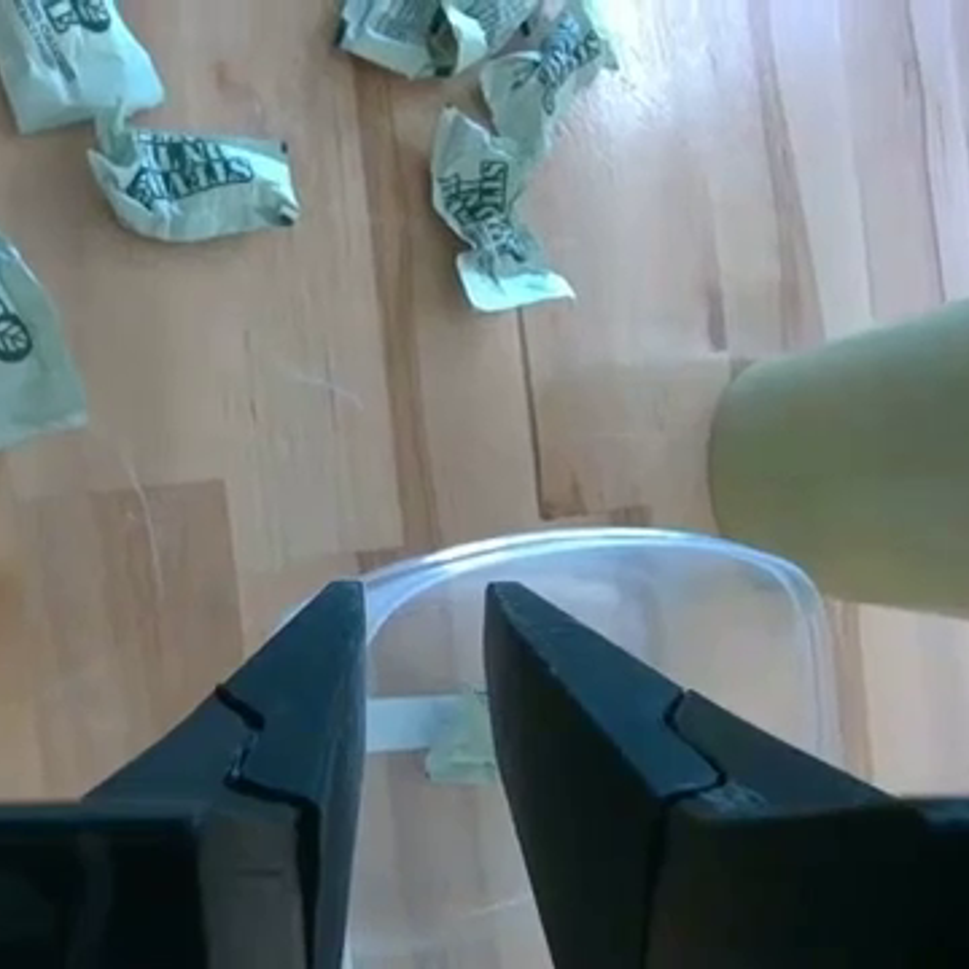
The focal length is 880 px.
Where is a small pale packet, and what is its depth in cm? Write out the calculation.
Pixel: (195, 187)
Edge pixels: (92, 170), (297, 204)
Apparent span = sqrt((297 - 92)**2 + (204 - 170)**2) = 208 px
Actual span ~ 4.3 cm
Depth = focal length * actual span / apparent span = 880 * 4.3 / 208 = 18.2 cm
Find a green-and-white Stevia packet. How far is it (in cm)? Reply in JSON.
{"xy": [4, 394], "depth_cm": 15.7}
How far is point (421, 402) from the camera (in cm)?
21.4
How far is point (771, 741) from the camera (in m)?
0.068
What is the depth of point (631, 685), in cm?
7.9
